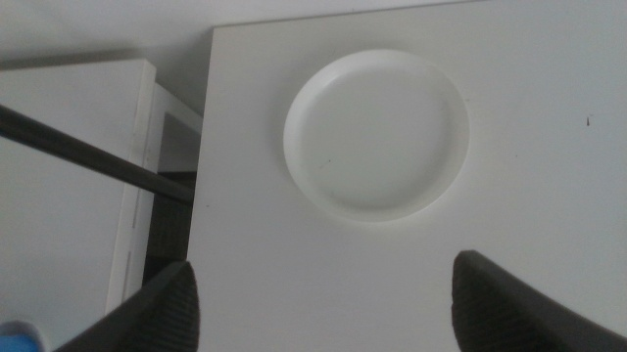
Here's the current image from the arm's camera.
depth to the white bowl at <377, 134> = 46.0 centimeters
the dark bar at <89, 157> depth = 34.5 centimeters
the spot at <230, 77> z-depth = 52.6 centimeters
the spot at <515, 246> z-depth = 39.9 centimeters
